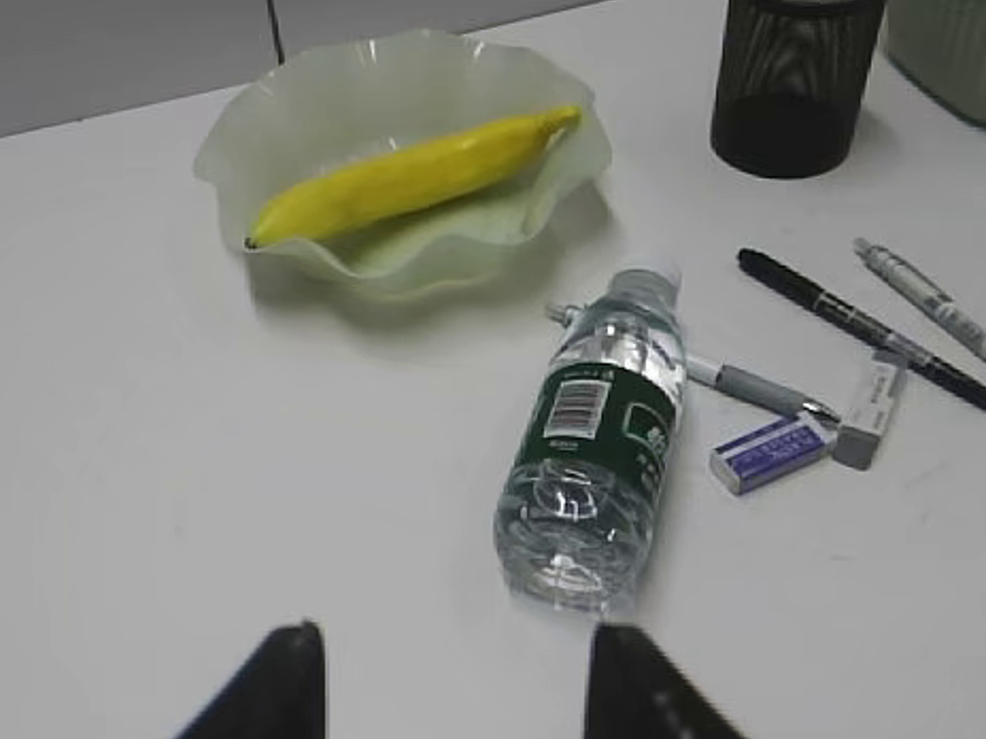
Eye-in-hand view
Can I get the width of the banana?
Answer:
Around 1.2 inches
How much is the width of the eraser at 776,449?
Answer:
Around 0.9 inches
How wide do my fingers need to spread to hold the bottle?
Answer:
Around 2.1 inches
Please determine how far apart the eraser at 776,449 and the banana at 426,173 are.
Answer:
Around 9.3 inches
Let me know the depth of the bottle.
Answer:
Around 14.9 inches
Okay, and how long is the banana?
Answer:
Around 6.9 inches
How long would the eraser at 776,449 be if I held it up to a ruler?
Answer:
Around 2.0 inches
